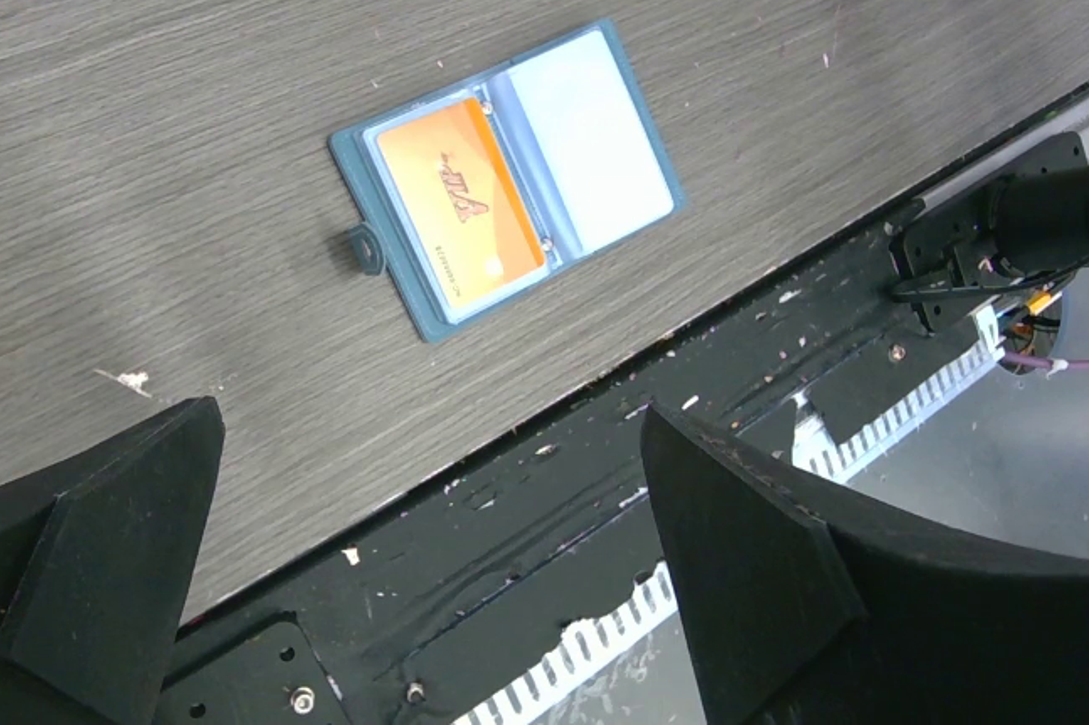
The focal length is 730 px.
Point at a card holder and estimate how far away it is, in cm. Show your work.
Pixel: (504, 174)
Endpoints: (460, 83), (544, 278)
Span in the image = √((544 - 460)² + (278 - 83)²) = 212 px
Physical span ≈ 9.9 cm
Distance from the camera = focal length × physical span / span in the image = 730 × 9.9 / 212 = 34.1 cm
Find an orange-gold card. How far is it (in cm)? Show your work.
Pixel: (440, 148)
Endpoints: (425, 117), (501, 286)
Span in the image = √((501 - 425)² + (286 - 117)²) = 185 px
Physical span ≈ 8.4 cm
Distance from the camera = focal length × physical span / span in the image = 730 × 8.4 / 185 = 33.1 cm
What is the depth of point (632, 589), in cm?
37.6
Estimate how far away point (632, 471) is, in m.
0.38
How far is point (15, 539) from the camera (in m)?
0.08
